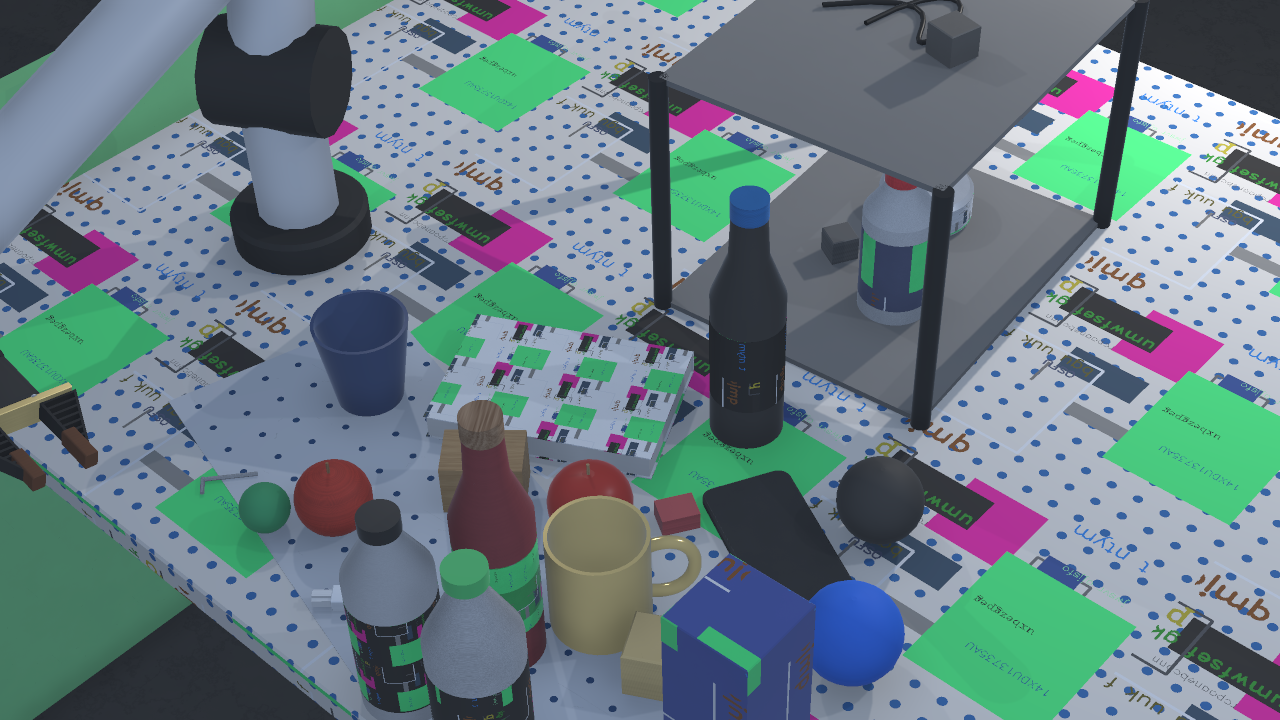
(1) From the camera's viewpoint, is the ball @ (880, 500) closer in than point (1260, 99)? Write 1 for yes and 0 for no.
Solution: 1
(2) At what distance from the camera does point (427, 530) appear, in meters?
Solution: Its depth is about 1.50 m.
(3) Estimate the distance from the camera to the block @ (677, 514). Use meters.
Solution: 1.49 m.
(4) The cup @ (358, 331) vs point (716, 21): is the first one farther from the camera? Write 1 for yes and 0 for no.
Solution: 0
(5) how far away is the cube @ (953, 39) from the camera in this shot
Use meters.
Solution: Around 1.51 m.
